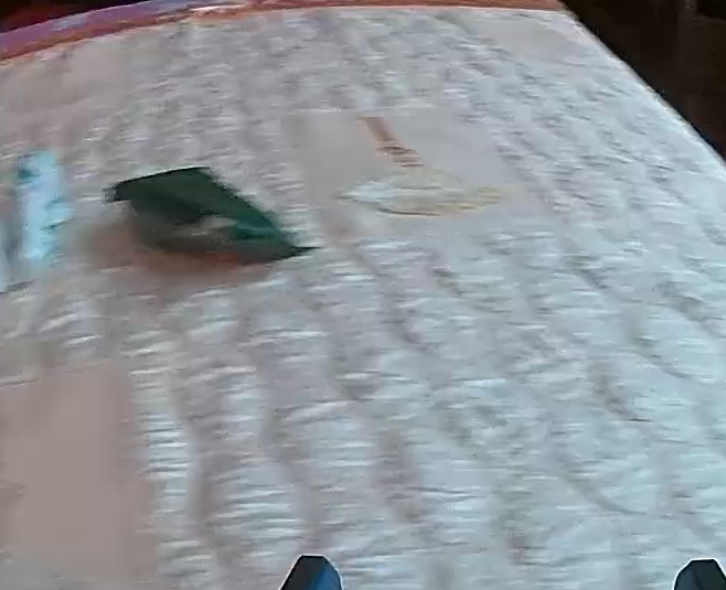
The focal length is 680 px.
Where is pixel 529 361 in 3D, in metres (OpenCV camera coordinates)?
(0.057, 0.022, 0.227)

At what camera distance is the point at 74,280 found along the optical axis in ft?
0.89

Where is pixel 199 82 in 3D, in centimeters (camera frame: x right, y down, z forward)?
(-11.1, -14.1, 42.5)

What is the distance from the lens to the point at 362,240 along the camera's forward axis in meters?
0.28

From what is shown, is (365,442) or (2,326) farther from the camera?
(2,326)

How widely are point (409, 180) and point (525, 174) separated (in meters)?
0.06

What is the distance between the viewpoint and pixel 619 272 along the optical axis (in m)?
0.26

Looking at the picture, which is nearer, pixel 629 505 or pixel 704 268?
pixel 629 505

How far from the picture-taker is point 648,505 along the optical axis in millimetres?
180

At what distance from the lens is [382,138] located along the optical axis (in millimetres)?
353

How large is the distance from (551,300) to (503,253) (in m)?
0.03

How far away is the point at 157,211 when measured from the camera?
0.27 m

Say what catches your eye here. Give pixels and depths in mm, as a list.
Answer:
- flat whitish scrap (423,201): 306 mm
- dark green wrapper (207,217): 258 mm
- pink quilted bed (406,408): 213 mm
- pale blue-white wrapper (20,232): 261 mm

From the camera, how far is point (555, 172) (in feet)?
1.08

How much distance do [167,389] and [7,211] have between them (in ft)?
0.41

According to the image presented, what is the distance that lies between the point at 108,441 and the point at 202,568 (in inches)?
2.30

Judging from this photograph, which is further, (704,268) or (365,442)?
(704,268)

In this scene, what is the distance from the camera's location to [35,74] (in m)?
0.48
